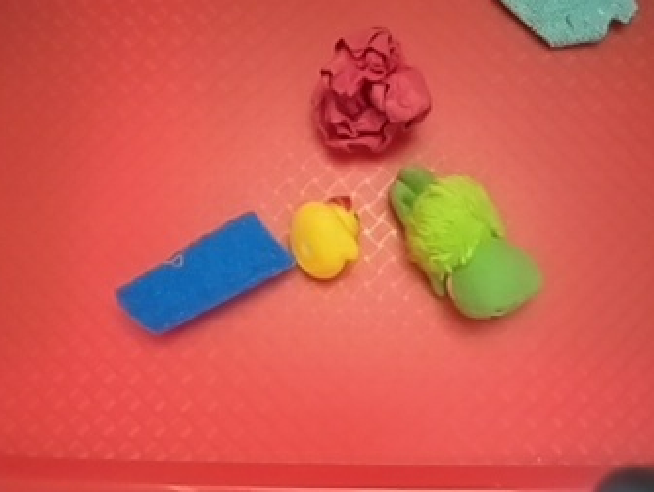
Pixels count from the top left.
**What depth does the camera see pixel column 218, row 181 at? Answer in a sentence.**
In this image, the depth of pixel column 218, row 181 is roughly 30.3cm.

**What depth does the camera see the red tray located at column 49, row 110 at? Answer in a sentence.**
In this image, the depth of the red tray located at column 49, row 110 is roughly 31.1cm.

**What depth does the camera see the yellow duck located at column 326, row 238 at? Answer in a sentence.**
In this image, the depth of the yellow duck located at column 326, row 238 is roughly 28.1cm.

**What depth does the camera see the green plush toy located at column 461, row 242 at? Answer in a sentence.**
In this image, the depth of the green plush toy located at column 461, row 242 is roughly 27.0cm.

**What depth does the camera see the dark red rose-shaped cloth located at column 371, row 91 at? Answer in a sentence.**
In this image, the depth of the dark red rose-shaped cloth located at column 371, row 91 is roughly 28.2cm.

**What depth does the camera see the bright blue sponge block located at column 204, row 273 at? Answer in a sentence.**
In this image, the depth of the bright blue sponge block located at column 204, row 273 is roughly 28.0cm.

**What distance separates pixel column 513, row 487 from the camera? Answer in a sentence.**
The distance from the camera to pixel column 513, row 487 is 26.1cm.

